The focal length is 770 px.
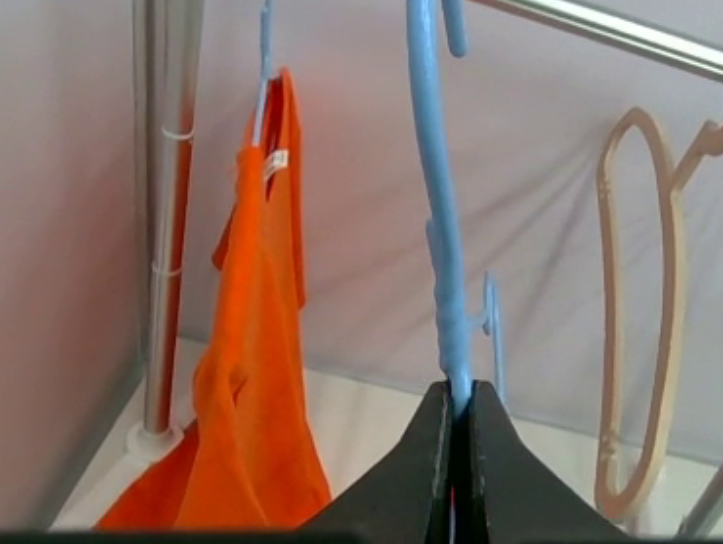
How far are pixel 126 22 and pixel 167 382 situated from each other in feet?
1.043

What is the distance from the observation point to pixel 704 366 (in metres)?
0.844

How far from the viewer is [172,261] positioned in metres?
0.643

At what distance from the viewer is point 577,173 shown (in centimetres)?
73.8

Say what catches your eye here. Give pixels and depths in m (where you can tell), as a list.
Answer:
- blue hanger [442, 222]
- rail [622, 24]: 0.432 m

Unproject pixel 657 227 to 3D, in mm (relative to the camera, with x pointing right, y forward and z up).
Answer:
(304, 755, 46)

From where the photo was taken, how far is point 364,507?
0.286 ft

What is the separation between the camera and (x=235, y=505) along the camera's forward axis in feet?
1.434

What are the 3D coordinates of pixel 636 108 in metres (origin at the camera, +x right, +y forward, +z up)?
(0.254, 0.687, 0.152)

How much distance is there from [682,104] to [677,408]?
39.6cm

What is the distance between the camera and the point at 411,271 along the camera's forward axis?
842mm

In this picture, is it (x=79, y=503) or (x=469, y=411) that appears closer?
(x=469, y=411)

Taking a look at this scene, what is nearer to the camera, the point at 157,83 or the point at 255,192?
the point at 255,192

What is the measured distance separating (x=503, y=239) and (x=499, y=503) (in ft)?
2.388

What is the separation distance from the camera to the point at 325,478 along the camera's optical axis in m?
0.807

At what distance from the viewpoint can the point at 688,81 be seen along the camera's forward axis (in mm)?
663

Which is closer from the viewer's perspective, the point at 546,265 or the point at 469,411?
the point at 469,411

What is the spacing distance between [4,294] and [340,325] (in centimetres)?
39.0
